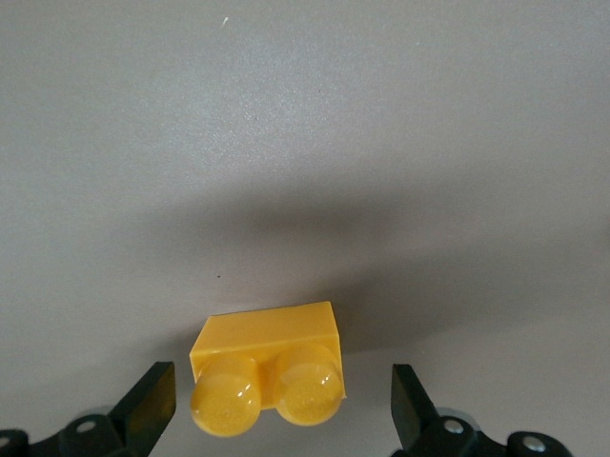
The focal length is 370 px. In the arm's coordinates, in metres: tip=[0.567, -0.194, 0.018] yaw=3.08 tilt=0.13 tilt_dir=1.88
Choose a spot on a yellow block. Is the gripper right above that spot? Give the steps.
Yellow block: at (268, 369)
Going straight down, the gripper lands at: (284, 372)
Offset right in the image ≈ -0.006 m
Offset up in the image ≈ 0.009 m
Image right, in the arm's axes = (cos(yaw), sin(yaw)) = (cos(3.08), sin(3.08)) = (-0.998, 0.062)
Image up, in the arm's axes = (-sin(yaw), cos(yaw)) = (-0.062, -0.998)
Move = offset right × image right + offset up × image up = -0.006 × (-0.998, 0.062) + 0.009 × (-0.062, -0.998) = (0.005, -0.009) m
New position = tip + move = (0.567, -0.194) + (0.005, -0.009) = (0.572, -0.203) m
Distance to move = √(0.005² + (-0.009)²) = 0.010 m
Lined up (within 0.02 m)? 0.010 < 0.02, so yes
